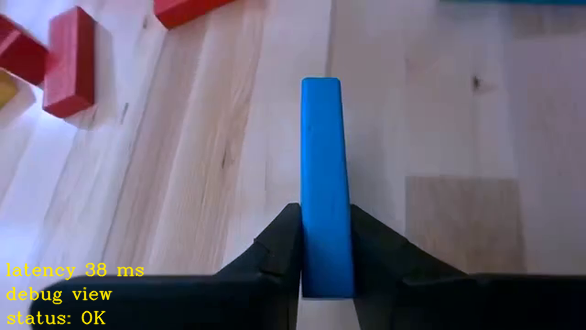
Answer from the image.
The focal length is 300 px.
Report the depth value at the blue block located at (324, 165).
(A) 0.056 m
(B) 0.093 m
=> (B) 0.093 m
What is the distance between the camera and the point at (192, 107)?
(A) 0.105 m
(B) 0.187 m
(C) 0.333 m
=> (B) 0.187 m
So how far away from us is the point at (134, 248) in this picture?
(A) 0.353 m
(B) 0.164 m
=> (B) 0.164 m
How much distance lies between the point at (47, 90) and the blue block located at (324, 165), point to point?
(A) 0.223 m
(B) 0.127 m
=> (A) 0.223 m
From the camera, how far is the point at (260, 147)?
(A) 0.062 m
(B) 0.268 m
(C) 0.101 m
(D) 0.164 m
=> (D) 0.164 m
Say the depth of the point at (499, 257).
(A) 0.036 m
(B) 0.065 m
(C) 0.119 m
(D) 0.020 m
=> (C) 0.119 m
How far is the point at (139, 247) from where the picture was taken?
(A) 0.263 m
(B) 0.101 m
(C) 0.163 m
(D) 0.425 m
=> (C) 0.163 m
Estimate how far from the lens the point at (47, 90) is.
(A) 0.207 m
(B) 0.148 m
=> (A) 0.207 m
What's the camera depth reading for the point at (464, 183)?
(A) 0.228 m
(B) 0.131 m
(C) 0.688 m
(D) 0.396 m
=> (B) 0.131 m
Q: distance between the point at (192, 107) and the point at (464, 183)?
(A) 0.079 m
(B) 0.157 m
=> (B) 0.157 m
